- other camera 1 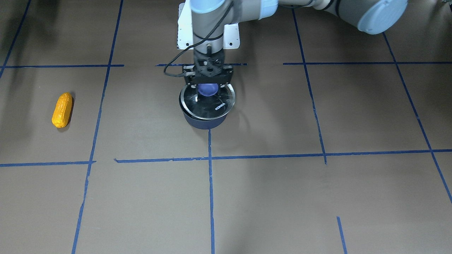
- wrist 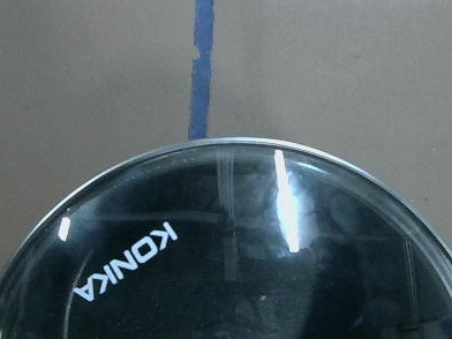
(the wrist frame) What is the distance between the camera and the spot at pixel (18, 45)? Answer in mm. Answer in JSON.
{"answer_mm": 269}
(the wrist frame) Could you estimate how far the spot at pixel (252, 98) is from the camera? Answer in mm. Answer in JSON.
{"answer_mm": 276}
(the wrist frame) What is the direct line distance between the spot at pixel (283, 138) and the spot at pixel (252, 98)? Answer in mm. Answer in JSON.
{"answer_mm": 26}
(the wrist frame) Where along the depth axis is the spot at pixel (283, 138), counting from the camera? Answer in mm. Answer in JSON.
{"answer_mm": 276}
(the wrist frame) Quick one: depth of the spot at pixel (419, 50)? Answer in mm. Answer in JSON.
{"answer_mm": 281}
